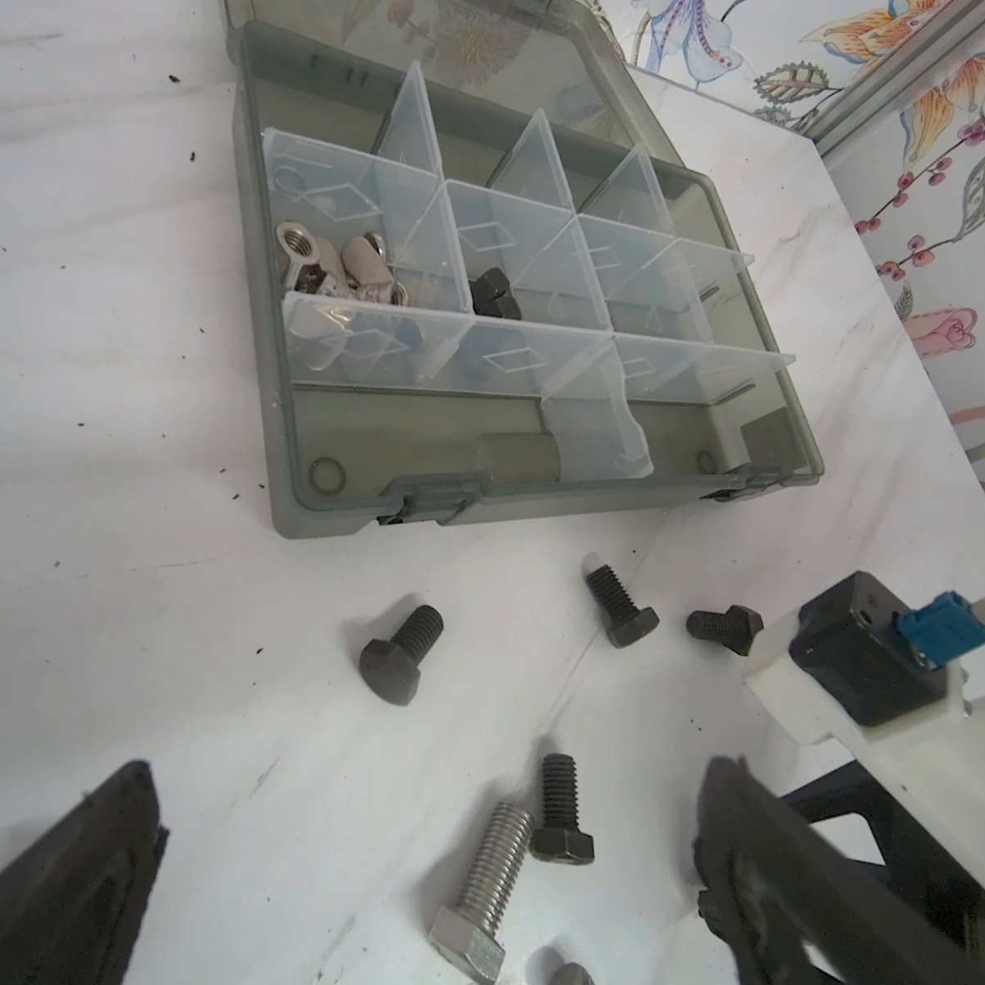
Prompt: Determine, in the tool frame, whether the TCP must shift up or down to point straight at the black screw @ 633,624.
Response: Down

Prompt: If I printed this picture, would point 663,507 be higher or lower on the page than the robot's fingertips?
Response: Higher

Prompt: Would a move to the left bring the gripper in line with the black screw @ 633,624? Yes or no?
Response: No

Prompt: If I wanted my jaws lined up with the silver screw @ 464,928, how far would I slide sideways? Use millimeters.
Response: 12 mm right

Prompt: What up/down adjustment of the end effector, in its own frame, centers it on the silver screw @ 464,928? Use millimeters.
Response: 112 mm down

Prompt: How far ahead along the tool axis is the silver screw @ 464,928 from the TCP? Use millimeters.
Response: 36 mm

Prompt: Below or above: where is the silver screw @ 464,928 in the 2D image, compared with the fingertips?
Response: Below

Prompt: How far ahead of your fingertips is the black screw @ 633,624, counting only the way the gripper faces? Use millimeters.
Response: 133 mm

